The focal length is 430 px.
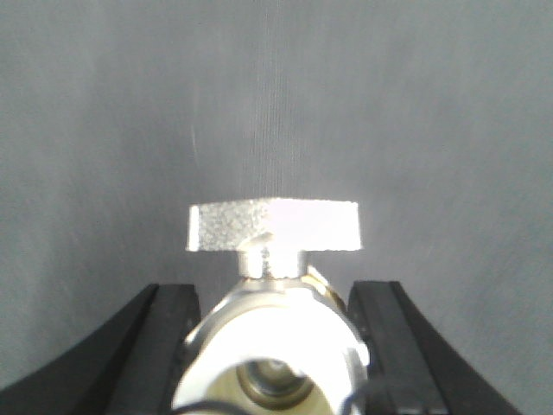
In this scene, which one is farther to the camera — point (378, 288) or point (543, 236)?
point (543, 236)

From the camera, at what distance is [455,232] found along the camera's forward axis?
0.311 metres

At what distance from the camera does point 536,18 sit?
0.374m

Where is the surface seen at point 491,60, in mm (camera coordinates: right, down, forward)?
(188, -108, 360)

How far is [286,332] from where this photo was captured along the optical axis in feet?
0.302

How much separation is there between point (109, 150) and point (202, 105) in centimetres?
7.9

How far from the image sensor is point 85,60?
354mm

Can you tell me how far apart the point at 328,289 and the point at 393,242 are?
0.213 m

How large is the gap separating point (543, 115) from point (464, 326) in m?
0.182

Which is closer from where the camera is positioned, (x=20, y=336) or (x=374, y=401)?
(x=374, y=401)

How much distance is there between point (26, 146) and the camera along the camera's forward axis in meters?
0.326

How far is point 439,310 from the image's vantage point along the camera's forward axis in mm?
292

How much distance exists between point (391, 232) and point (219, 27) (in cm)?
22.3

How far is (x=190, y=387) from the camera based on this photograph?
0.091 metres

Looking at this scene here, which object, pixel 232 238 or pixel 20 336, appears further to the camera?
pixel 20 336

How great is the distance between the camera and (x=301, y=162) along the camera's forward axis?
327 millimetres

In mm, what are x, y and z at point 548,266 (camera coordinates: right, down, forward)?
(198, 55, 301)

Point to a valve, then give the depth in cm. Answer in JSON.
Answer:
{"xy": [274, 328], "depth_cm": 9.2}
